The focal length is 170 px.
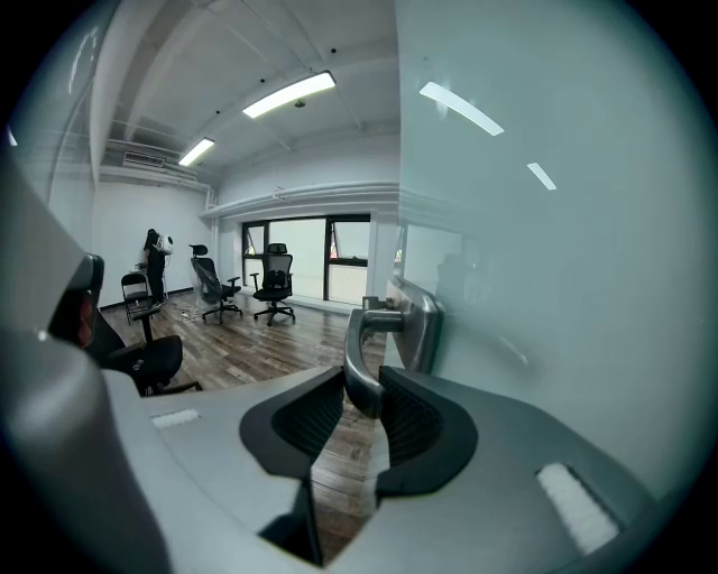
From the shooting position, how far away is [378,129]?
6.877ft

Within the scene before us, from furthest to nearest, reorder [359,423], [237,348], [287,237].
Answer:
[287,237], [237,348], [359,423]

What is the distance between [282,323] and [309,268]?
4.308ft

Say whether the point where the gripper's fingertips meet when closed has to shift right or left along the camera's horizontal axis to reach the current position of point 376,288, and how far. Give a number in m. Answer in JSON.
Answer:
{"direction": "right", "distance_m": 0.269}

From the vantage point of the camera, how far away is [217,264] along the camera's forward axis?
3.58 meters

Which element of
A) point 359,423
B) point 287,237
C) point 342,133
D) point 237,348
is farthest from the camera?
point 287,237

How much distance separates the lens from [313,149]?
244.2 centimetres

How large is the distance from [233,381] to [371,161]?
3135 millimetres

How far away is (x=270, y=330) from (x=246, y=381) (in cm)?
98.3

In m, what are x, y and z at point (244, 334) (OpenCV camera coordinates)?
(-1.470, 0.657, 1.861)

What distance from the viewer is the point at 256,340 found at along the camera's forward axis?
1.78 metres

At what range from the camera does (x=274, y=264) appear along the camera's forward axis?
99.33 inches

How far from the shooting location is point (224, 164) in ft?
9.40

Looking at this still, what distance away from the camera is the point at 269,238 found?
344.9 centimetres

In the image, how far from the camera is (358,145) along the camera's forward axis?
2.24 m

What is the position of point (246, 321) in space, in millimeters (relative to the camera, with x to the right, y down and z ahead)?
(-1686, 569, 2213)

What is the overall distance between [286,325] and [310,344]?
0.61m

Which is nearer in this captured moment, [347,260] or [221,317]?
[221,317]

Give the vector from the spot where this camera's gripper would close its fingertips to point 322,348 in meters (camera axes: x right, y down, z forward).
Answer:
(-0.415, 0.683, 1.712)

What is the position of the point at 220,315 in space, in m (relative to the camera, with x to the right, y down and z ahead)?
(-2.052, 0.482, 2.064)

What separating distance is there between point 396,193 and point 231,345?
284.7 cm

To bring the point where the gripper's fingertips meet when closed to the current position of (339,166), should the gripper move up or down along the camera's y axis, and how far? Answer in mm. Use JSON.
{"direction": "up", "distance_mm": 1912}

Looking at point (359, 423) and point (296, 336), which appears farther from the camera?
point (296, 336)

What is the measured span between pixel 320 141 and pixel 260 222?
2163 millimetres

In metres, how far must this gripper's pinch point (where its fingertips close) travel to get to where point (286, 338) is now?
2.13

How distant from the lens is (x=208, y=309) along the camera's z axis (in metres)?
2.23
